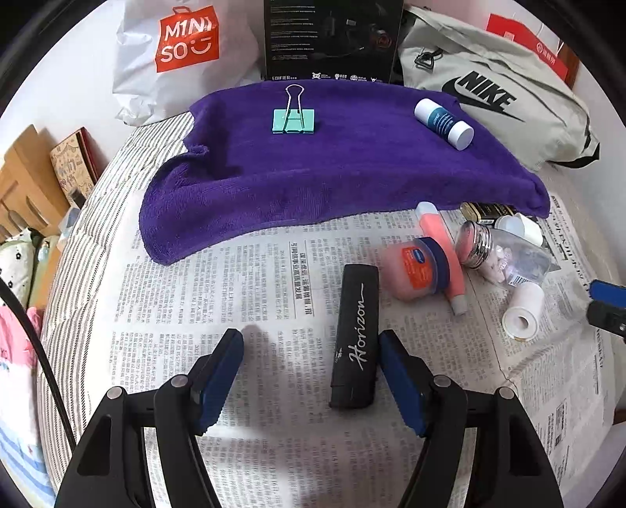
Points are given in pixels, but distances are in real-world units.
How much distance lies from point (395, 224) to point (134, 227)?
209mm

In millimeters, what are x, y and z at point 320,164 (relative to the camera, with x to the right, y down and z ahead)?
(9, -90, 188)

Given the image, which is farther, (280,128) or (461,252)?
(280,128)

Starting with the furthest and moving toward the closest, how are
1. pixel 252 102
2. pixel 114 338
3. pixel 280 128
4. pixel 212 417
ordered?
pixel 252 102 > pixel 280 128 > pixel 114 338 > pixel 212 417

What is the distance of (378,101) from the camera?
0.25 metres

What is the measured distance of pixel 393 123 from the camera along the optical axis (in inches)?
9.29

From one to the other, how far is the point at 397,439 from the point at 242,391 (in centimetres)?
8.2

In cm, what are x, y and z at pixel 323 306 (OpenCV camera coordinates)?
(0.8, 2.0, 13.4)

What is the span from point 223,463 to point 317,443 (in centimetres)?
4.8

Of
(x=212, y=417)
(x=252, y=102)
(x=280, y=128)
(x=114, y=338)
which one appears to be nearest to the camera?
(x=212, y=417)

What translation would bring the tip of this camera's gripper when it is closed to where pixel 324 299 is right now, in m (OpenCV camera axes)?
(0.009, -0.019, 0.005)

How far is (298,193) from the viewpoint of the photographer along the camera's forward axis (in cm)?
13.9

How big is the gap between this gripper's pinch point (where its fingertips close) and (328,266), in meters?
0.04

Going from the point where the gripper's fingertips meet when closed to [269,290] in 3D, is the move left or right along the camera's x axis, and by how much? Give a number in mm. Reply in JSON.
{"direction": "left", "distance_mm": 23}

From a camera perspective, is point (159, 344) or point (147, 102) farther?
point (147, 102)

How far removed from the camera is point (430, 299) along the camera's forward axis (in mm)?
136

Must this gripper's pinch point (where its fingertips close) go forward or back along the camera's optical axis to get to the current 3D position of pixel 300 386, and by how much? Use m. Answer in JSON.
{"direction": "back", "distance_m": 0.021}

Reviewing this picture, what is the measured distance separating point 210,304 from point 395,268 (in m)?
0.11

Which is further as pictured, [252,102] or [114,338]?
[252,102]

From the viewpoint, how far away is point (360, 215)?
16.7cm

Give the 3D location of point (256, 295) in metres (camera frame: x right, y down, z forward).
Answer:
(-0.031, 0.014, 0.136)

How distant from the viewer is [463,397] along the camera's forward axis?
0.06 meters

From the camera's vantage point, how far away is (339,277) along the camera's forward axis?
143mm

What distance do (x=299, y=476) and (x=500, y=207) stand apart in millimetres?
260

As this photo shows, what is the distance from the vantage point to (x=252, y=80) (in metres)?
0.28

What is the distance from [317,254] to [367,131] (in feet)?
0.54

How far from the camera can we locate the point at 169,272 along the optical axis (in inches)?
5.57
